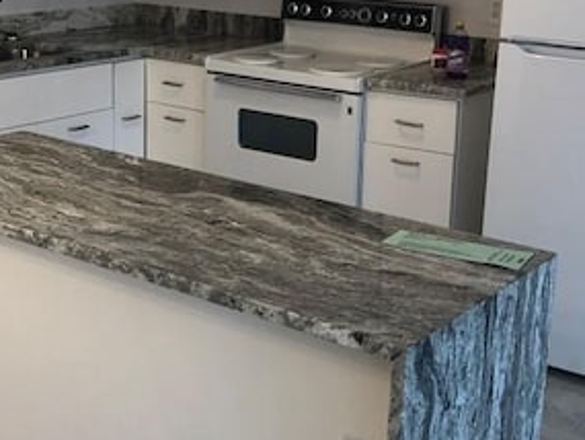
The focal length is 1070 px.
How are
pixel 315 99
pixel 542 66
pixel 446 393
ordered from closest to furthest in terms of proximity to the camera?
pixel 446 393 < pixel 542 66 < pixel 315 99

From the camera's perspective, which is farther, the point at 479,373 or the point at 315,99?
the point at 315,99

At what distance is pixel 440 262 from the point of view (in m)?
2.14

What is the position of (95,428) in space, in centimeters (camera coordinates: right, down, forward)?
(-45, 48, 244)

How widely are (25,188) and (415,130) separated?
1.93 metres

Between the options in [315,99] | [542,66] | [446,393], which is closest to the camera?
[446,393]

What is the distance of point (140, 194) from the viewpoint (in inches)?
99.4

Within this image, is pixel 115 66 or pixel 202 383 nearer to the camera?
pixel 202 383

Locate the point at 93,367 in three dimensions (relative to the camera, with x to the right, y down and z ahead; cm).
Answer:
(-45, 33, 239)

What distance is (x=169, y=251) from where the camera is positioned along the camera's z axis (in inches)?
84.0

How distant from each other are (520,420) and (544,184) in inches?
64.2

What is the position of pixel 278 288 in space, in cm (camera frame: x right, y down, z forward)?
(-3, 13, 196)

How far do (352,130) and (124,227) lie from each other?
2048mm

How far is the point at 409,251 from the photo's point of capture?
7.22ft

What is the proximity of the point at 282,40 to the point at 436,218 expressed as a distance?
1401mm

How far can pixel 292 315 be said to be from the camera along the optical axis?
186 centimetres

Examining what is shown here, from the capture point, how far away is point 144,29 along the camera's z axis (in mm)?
5408

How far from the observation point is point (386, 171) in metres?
4.17

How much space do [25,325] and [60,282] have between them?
0.19 metres

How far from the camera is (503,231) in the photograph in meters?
3.82

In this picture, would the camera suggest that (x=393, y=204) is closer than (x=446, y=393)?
No

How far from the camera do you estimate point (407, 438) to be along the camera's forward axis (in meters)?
1.83

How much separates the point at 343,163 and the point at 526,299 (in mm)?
2186
